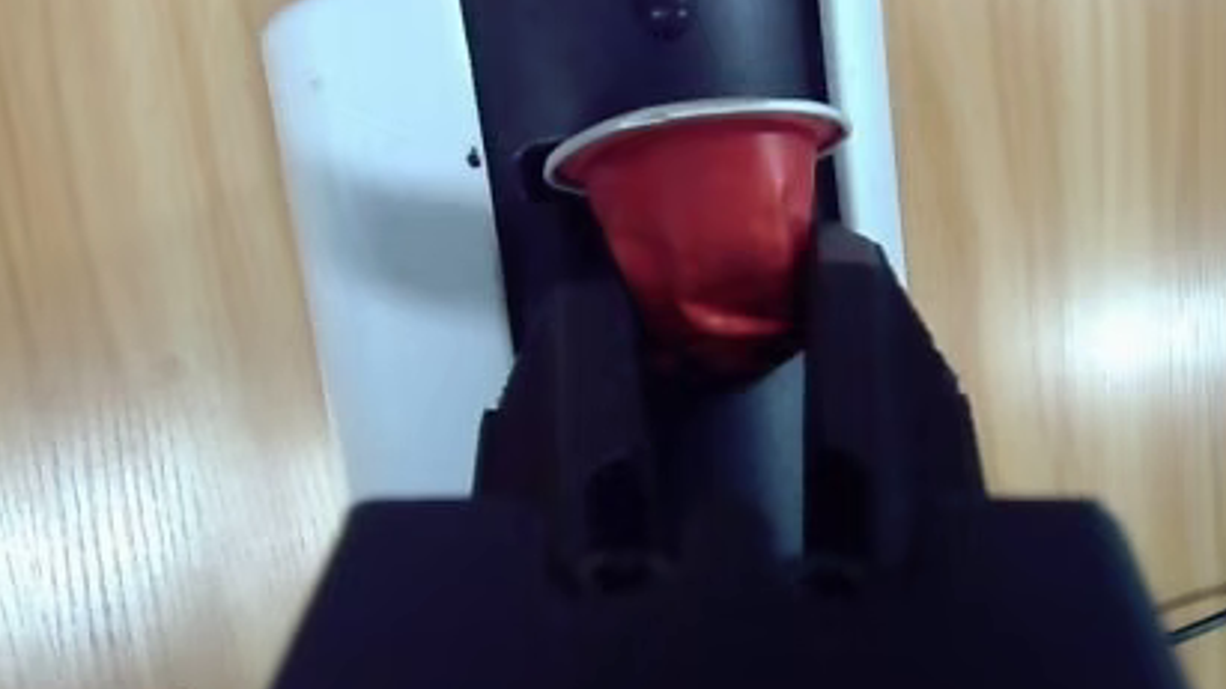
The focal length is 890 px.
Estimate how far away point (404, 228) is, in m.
0.11
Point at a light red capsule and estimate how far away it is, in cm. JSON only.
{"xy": [705, 216], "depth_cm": 10.1}
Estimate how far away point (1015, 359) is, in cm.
40.8
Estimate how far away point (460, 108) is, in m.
0.11
